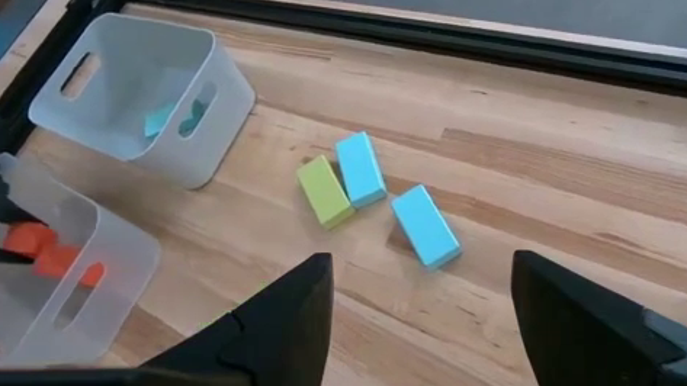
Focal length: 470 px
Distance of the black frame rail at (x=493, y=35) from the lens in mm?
Approx. 400 mm.
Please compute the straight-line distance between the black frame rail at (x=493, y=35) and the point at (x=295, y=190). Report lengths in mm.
Approx. 222 mm.
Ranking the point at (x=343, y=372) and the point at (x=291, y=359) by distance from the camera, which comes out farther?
The point at (x=343, y=372).
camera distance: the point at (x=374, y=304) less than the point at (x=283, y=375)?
No.
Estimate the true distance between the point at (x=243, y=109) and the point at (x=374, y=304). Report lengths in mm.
Approx. 241 mm.
